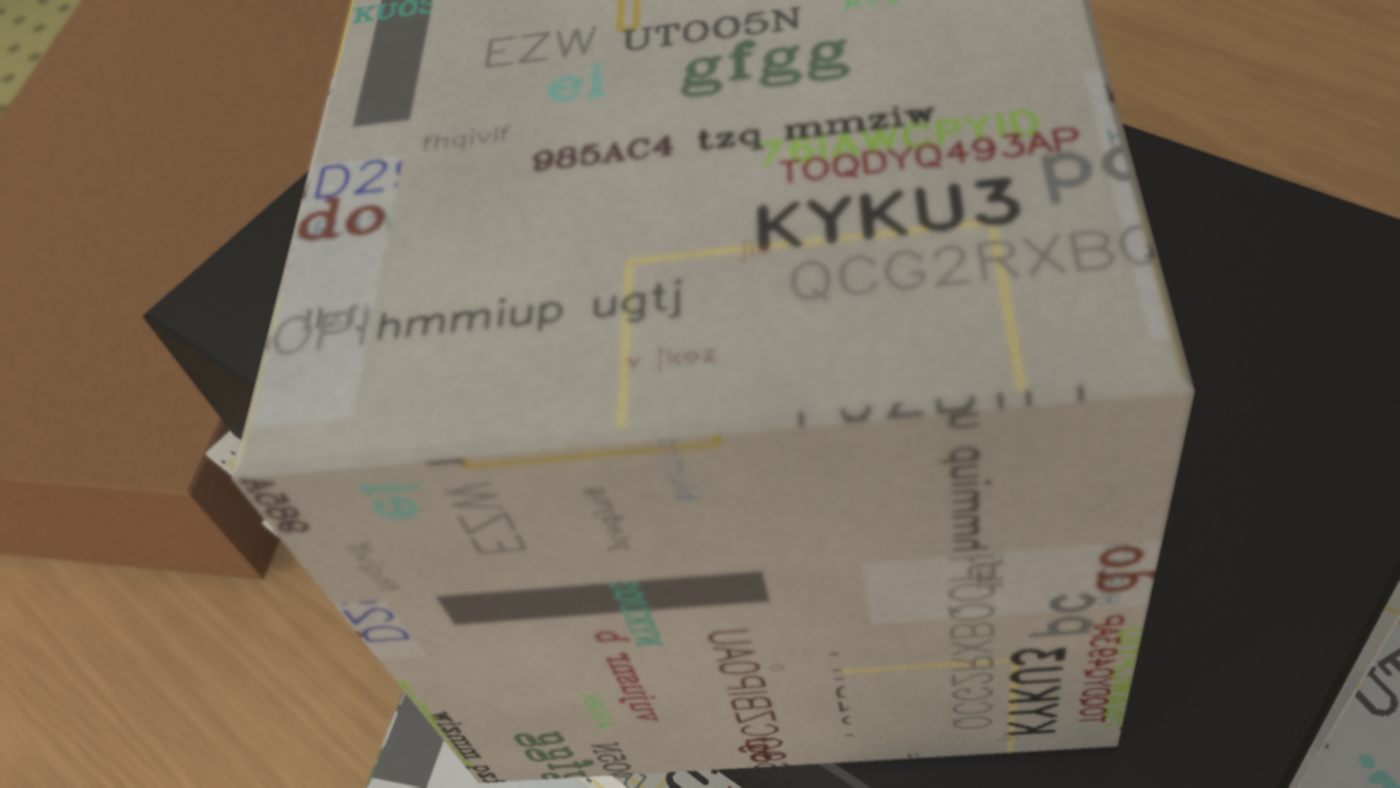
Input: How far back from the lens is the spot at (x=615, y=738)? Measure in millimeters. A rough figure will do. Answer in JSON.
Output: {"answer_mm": 148}
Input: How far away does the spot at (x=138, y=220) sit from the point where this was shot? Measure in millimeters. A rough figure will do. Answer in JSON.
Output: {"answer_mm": 354}
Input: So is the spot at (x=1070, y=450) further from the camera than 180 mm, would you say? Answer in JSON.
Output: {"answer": false}
